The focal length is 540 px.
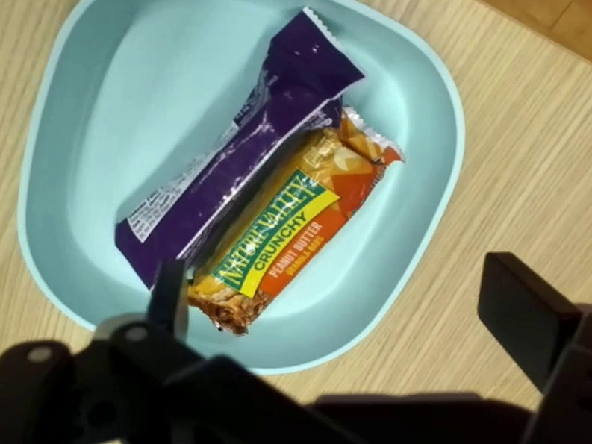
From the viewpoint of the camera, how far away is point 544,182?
0.30 metres

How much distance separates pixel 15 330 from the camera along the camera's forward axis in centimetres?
28.6

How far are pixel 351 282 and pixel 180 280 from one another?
0.17 metres

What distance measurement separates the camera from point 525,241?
314mm

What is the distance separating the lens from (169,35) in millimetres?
236

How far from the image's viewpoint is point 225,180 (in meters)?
0.23

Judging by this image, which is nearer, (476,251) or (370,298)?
(370,298)

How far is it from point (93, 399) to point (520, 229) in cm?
26.4

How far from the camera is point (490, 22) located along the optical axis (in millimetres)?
260

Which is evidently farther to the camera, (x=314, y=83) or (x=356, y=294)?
(x=356, y=294)

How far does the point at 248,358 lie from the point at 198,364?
19.7 cm

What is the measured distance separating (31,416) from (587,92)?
0.938 feet

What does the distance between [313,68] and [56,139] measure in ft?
0.38

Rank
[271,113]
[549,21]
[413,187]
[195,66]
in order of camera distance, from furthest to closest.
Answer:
[549,21]
[413,187]
[195,66]
[271,113]

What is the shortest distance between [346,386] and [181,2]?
238mm

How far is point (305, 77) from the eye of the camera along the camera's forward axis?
22.1 cm

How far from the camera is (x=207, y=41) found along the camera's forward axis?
0.789 ft

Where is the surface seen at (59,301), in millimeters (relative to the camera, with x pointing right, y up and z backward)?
(-113, -38, -249)

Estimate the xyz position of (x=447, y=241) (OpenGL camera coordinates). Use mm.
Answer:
(81, -10, -306)

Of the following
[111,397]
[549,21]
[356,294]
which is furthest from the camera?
[549,21]

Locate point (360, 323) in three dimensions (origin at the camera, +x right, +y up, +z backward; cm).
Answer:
(3.3, -5.2, -28.7)

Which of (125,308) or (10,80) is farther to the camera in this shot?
(125,308)

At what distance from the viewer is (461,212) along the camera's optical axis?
300 mm
